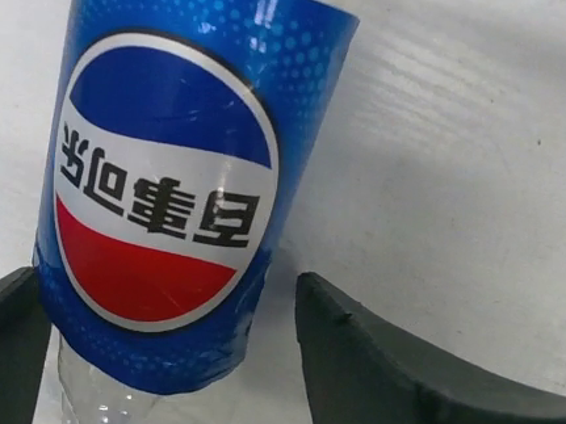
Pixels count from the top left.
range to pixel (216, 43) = 3.6 inches
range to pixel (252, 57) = 3.6 inches
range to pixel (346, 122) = 5.8 inches
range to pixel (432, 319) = 6.2 inches
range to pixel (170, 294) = 4.1 inches
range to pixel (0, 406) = 4.1 inches
